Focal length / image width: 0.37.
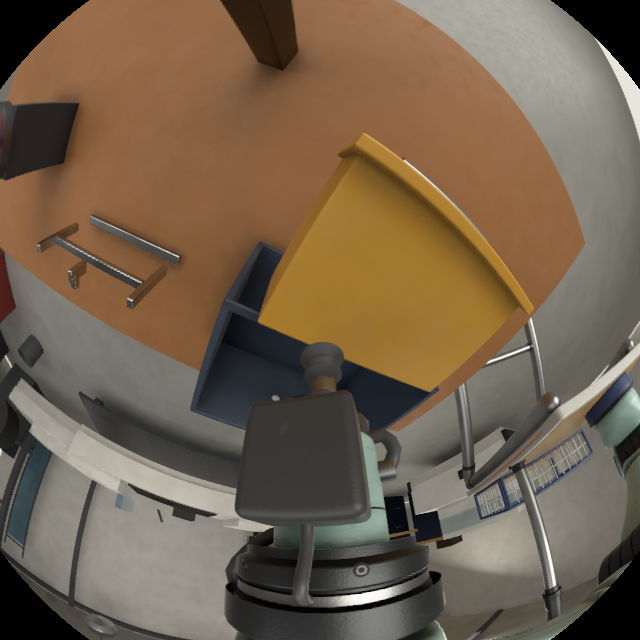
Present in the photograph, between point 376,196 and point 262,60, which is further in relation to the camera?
point 262,60

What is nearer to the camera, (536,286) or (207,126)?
(207,126)

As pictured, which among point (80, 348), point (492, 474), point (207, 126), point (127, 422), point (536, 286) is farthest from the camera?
point (127, 422)

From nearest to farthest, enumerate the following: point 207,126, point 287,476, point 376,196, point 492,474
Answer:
1. point 287,476
2. point 376,196
3. point 207,126
4. point 492,474

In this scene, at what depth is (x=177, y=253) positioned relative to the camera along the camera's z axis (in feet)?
0.970

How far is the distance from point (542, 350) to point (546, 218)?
2270 mm

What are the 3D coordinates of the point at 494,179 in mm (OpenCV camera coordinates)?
(253, -204, 236)

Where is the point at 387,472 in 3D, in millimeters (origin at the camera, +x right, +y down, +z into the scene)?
(25, 56, 72)

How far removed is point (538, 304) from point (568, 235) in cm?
17.1

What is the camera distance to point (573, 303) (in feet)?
4.160

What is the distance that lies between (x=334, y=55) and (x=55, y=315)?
262.1cm

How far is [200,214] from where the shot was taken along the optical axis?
26.7 centimetres

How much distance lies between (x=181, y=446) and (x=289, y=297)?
262.7 cm

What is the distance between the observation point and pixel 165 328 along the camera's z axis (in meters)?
0.377

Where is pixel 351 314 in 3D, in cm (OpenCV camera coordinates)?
(2.3, -0.4, 17.2)

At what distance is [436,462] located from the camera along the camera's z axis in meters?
3.044

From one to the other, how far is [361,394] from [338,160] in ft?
1.162

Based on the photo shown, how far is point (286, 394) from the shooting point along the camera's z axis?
382 mm

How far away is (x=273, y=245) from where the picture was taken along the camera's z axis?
0.301 meters

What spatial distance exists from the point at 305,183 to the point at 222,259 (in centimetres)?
15.4

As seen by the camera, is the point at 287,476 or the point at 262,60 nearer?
the point at 287,476

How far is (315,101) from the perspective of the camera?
192 millimetres

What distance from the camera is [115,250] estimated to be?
0.916 feet
